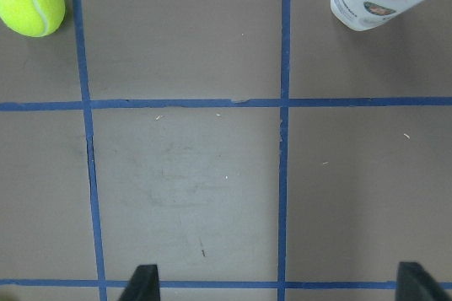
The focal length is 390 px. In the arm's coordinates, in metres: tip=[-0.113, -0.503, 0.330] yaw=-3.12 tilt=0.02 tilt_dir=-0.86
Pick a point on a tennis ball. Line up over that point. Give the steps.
Tennis ball: pixel (29, 2)
Going straight down, the gripper lands at: (267, 153)
Gap right in the image ≈ -0.241 m
Gap up in the image ≈ 0.168 m
Image right, in the arm's axes = (cos(yaw), sin(yaw)) = (cos(-3.12), sin(-3.12)) = (-1.000, -0.022)
Image up, in the arm's axes = (-sin(yaw), cos(yaw)) = (0.022, -1.000)
Move = gap right × image right + gap up × image up = -0.241 × (-1.000, -0.022) + 0.168 × (0.022, -1.000) = (0.245, -0.163) m
New position = tip + move = (-0.113, -0.503) + (0.245, -0.163) = (0.132, -0.666) m
Distance to move = √(0.245² + (-0.163)²) = 0.294 m
Lined up before the move (within 0.02 m)? 0.294 ≥ 0.02, so no
